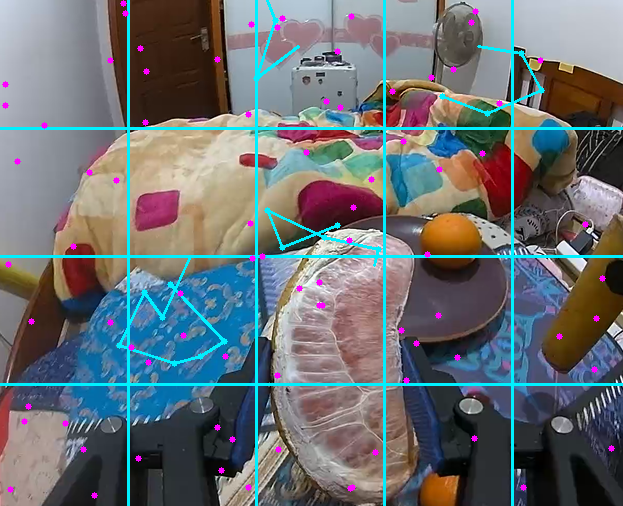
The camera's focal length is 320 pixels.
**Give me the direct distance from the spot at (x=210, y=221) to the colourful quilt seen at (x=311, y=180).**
184mm

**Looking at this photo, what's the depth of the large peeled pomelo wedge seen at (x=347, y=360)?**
105mm

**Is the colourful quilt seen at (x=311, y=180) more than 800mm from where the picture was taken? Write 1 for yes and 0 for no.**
0

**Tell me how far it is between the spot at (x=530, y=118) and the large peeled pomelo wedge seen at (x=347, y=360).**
746mm

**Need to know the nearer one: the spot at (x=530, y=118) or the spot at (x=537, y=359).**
the spot at (x=537, y=359)

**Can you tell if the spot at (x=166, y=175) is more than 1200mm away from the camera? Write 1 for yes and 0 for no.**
0

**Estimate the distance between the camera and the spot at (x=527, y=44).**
1103mm

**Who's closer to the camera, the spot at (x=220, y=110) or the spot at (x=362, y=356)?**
the spot at (x=362, y=356)

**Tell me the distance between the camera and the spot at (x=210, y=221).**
520mm

